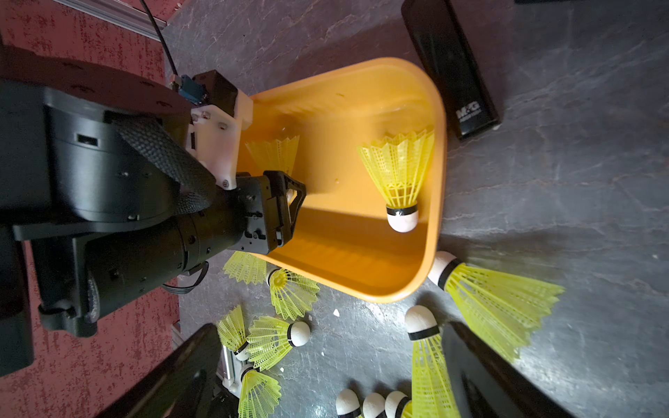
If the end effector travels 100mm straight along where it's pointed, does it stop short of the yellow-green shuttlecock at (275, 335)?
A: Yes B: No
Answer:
A
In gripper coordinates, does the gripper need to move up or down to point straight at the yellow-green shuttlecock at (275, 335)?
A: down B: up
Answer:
A
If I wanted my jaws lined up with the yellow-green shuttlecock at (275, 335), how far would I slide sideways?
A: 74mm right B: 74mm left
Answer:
B
